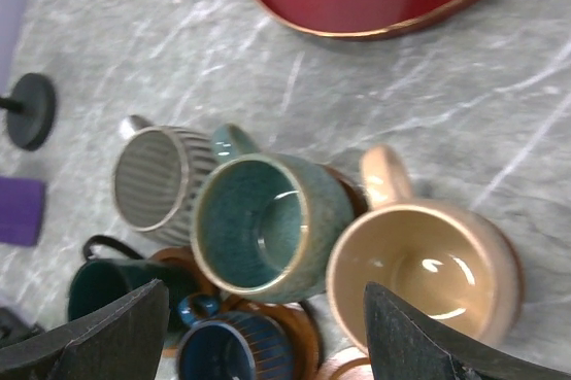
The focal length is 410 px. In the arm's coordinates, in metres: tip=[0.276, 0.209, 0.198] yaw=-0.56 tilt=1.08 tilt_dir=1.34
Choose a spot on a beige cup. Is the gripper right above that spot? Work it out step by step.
Beige cup: at (435, 252)
Going straight down, the gripper lands at: (402, 288)
Error right in the picture ≈ 0.027 m
Error up in the picture ≈ 0.025 m
Picture right, in the arm's axes = (cos(yaw), sin(yaw)) = (cos(-0.56), sin(-0.56)) = (0.847, -0.531)
Picture up, in the arm's axes = (-sin(yaw), cos(yaw)) = (0.531, 0.847)
Move = error right × picture right + error up × picture up = 0.027 × (0.847, -0.531) + 0.025 × (0.531, 0.847) = (0.036, 0.007) m
Goal = tip + move = (0.276, 0.209) + (0.036, 0.007) = (0.312, 0.216) m
Length of the move = √(0.036² + 0.007²) = 0.037 m
Lined up (within 0.02 m)? 0.037 ≥ 0.02, so no
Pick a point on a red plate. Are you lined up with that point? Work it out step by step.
Red plate: at (332, 15)
Going straight down, the gripper lands at: (402, 288)
Error right in the picture ≈ -0.048 m
Error up in the picture ≈ 0.229 m
Picture right, in the arm's axes = (cos(yaw), sin(yaw)) = (cos(-0.56), sin(-0.56)) = (0.847, -0.531)
Picture up, in the arm's axes = (-sin(yaw), cos(yaw)) = (0.531, 0.847)
Move = error right × picture right + error up × picture up = -0.048 × (0.847, -0.531) + 0.229 × (0.531, 0.847) = (0.081, 0.219) m
Goal = tip + move = (0.276, 0.209) + (0.081, 0.219) = (0.357, 0.428) m
Length of the move = √(0.081² + 0.219²) = 0.233 m
Lined up (within 0.02 m)? 0.233 ≥ 0.02, so no
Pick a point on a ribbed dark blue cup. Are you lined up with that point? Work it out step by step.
Ribbed dark blue cup: at (234, 363)
Going straight down, the gripper lands at: (402, 288)
Error right in the picture ≈ -0.143 m
Error up in the picture ≈ -0.065 m
Picture right, in the arm's axes = (cos(yaw), sin(yaw)) = (cos(-0.56), sin(-0.56)) = (0.847, -0.531)
Picture up, in the arm's axes = (-sin(yaw), cos(yaw)) = (0.531, 0.847)
Move = error right × picture right + error up × picture up = -0.143 × (0.847, -0.531) + (-0.065) × (0.531, 0.847) = (-0.156, 0.021) m
Goal = tip + move = (0.276, 0.209) + (-0.156, 0.021) = (0.120, 0.230) m
Length of the move = √((-0.156)² + 0.021²) = 0.157 m
Lined up (within 0.02 m)? 0.157 ≥ 0.02, so no
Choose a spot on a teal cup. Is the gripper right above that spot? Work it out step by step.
Teal cup: at (270, 215)
Going straight down, the gripper lands at: (402, 288)
Error right in the picture ≈ -0.102 m
Error up in the picture ≈ 0.060 m
Picture right, in the arm's axes = (cos(yaw), sin(yaw)) = (cos(-0.56), sin(-0.56)) = (0.847, -0.531)
Picture up, in the arm's axes = (-sin(yaw), cos(yaw)) = (0.531, 0.847)
Move = error right × picture right + error up × picture up = -0.102 × (0.847, -0.531) + 0.060 × (0.531, 0.847) = (-0.055, 0.105) m
Goal = tip + move = (0.276, 0.209) + (-0.055, 0.105) = (0.221, 0.314) m
Length of the move = √((-0.055)² + 0.105²) = 0.119 m
Lined up (within 0.02 m)? 0.119 ≥ 0.02, so no
